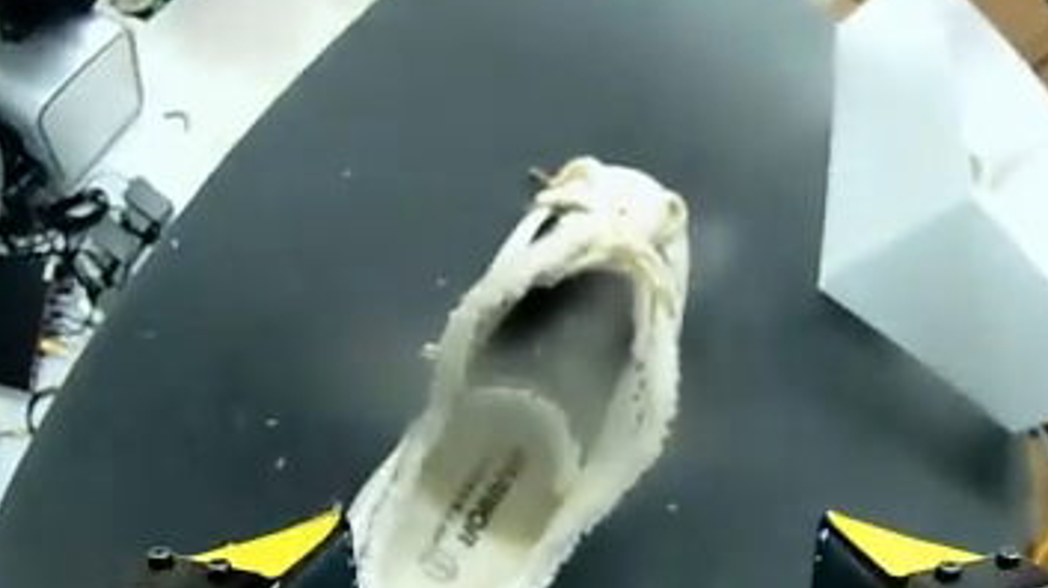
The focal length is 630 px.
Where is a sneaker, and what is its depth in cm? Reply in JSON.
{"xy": [515, 420], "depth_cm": 26.5}
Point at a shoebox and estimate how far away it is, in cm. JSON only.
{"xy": [960, 197], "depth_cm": 32.8}
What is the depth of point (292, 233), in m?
0.28
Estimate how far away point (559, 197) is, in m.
0.30
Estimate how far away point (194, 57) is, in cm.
105.4
